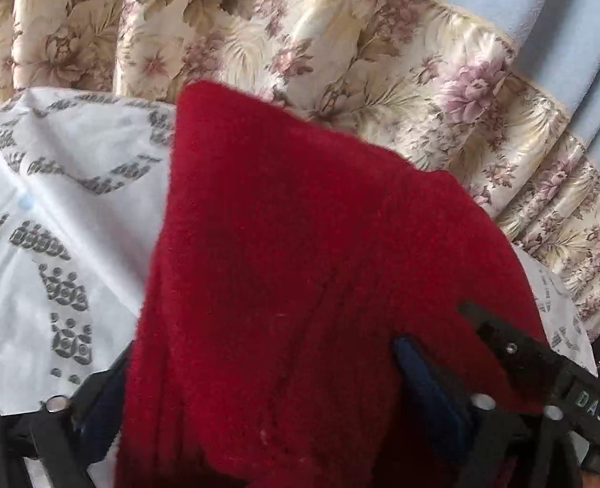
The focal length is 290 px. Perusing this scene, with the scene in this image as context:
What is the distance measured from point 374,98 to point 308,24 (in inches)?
7.36

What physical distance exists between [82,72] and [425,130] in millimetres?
573

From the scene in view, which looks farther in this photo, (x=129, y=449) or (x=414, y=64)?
(x=414, y=64)

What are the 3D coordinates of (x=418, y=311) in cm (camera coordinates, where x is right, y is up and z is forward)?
(5.3, -2.9, 12.1)

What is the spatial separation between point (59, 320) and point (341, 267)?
128 millimetres

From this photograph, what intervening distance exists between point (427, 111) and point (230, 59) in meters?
0.30

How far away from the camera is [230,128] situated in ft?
0.41

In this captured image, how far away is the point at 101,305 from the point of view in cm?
11.1

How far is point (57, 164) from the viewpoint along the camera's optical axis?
13.9cm

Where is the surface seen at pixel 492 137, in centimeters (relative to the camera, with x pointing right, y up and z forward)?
(37.0, 20.5, 44.7)

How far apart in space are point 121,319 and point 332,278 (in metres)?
0.10

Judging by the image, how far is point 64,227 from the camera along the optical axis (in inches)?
4.90

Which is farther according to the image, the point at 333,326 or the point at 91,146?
the point at 91,146

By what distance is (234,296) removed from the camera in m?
0.10

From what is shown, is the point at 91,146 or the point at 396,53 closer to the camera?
the point at 91,146

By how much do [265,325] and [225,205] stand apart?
4.7 centimetres

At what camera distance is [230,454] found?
69mm

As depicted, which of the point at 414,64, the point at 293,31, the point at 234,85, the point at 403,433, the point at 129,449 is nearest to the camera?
the point at 129,449

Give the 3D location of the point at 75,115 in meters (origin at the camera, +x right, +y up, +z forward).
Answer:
(-0.199, 0.123, 0.191)

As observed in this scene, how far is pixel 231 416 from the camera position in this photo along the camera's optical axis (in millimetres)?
74

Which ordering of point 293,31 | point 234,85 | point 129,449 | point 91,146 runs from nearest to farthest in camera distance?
point 129,449, point 91,146, point 293,31, point 234,85

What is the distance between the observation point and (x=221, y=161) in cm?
11.5

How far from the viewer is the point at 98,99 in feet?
0.72
